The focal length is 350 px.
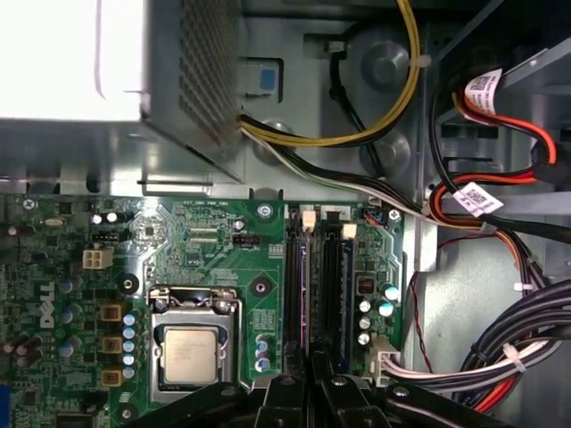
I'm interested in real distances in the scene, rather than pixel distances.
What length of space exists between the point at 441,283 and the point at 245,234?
123 millimetres

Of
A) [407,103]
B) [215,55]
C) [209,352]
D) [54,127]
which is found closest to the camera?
[54,127]

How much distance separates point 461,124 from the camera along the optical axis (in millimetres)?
202

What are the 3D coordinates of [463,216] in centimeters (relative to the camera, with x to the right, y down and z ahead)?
(9.2, -0.1, 18.1)

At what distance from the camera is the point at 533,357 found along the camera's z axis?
0.14 metres

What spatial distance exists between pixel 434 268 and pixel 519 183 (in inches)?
3.17

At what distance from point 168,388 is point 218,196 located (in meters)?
0.11

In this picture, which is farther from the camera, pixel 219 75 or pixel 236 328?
pixel 236 328

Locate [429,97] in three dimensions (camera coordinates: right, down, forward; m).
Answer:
(0.083, -0.069, 0.202)

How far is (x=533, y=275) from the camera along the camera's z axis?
6.32 inches

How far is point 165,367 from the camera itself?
7.66 inches

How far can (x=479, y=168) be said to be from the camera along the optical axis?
20.4 cm

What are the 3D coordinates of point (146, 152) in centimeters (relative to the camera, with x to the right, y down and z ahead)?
(-3.6, -1.7, 9.1)

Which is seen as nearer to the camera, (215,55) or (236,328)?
(215,55)

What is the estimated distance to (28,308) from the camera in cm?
19.8

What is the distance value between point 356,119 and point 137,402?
0.675ft

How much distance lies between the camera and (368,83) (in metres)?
0.21

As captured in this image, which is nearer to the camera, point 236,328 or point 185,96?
point 185,96

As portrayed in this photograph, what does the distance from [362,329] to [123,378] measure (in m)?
0.14

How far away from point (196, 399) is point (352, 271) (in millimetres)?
109

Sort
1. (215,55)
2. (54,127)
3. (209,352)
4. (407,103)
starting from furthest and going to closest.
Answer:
(209,352), (407,103), (215,55), (54,127)

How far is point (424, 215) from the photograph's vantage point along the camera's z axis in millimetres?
187

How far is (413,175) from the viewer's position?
207mm
